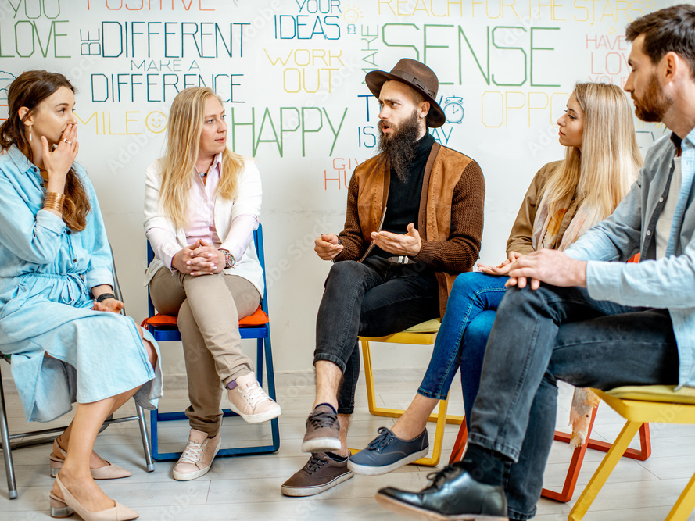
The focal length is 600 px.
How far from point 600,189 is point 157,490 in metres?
1.88

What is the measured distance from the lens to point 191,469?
7.21 ft

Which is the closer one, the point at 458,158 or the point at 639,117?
the point at 639,117

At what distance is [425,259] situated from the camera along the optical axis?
232 centimetres

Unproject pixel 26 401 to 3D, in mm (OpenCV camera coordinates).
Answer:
(-1035, 457, 1974)

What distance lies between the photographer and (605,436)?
2.51m

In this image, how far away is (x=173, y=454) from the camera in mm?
2363

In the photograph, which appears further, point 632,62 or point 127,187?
point 127,187

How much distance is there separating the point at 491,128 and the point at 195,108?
1.56m

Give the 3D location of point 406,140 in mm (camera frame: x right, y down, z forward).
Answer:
(258, -518, 2617)

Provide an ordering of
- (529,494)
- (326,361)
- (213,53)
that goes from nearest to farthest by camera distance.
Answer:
(529,494) → (326,361) → (213,53)

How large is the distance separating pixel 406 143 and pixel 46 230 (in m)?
1.45

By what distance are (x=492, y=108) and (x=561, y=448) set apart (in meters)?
1.75

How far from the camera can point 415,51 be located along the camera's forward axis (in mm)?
3127

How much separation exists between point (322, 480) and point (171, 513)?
1.62ft

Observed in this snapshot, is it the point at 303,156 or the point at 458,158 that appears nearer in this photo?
the point at 458,158

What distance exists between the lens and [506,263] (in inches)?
76.4

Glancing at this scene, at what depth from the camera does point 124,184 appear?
121 inches

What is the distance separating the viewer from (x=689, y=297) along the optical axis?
4.50ft

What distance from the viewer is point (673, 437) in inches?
98.8

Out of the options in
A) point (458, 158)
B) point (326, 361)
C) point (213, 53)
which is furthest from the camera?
point (213, 53)

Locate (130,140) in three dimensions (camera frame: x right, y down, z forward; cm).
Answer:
(-108, -60, 305)

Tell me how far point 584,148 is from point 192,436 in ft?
5.91
